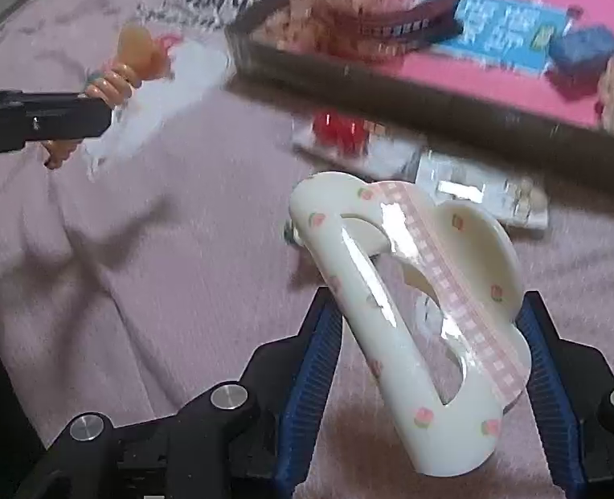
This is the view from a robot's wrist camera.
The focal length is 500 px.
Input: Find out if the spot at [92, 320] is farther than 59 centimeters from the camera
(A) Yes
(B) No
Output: B
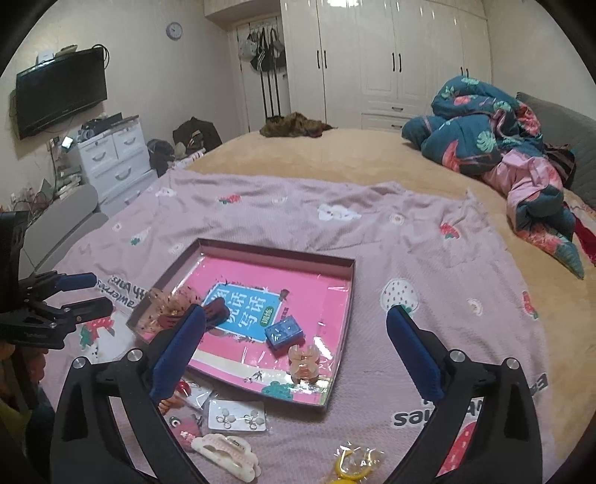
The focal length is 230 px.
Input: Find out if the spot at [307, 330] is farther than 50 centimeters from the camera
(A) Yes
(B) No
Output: B
